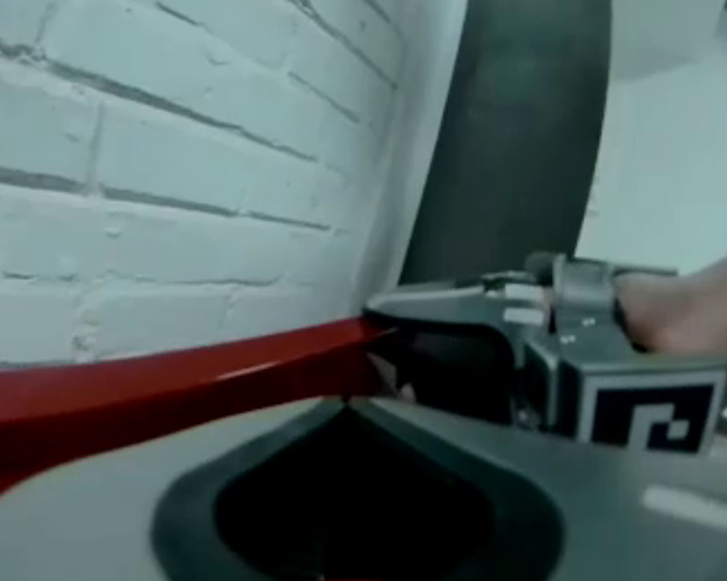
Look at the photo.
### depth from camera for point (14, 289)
13.9 centimetres.

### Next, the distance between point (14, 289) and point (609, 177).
355.2 centimetres.

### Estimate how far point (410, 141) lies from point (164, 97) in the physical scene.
31.4 centimetres.

